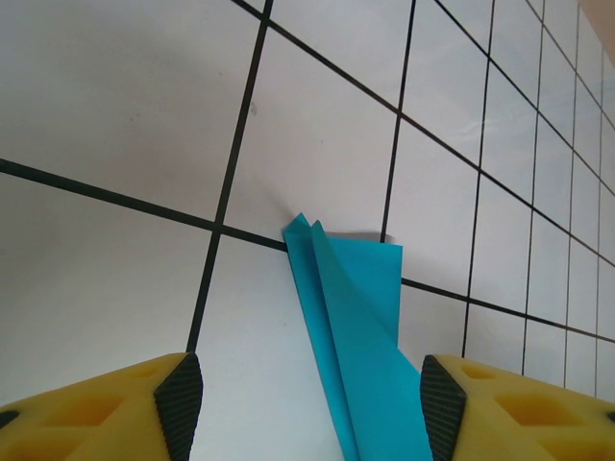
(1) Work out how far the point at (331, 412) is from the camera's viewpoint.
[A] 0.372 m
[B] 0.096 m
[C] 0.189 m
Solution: [C] 0.189 m
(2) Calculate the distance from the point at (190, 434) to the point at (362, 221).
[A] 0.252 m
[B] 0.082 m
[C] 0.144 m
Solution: [C] 0.144 m
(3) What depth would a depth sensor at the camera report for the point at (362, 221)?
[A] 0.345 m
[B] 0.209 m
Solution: [B] 0.209 m
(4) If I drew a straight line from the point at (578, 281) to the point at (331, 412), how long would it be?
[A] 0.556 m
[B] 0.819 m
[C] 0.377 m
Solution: [C] 0.377 m
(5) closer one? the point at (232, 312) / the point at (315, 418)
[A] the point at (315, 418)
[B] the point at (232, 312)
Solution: [B] the point at (232, 312)
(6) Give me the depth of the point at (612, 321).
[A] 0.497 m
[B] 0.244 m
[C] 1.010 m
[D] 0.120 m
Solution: [A] 0.497 m
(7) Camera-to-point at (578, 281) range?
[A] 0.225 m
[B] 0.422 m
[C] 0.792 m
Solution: [B] 0.422 m
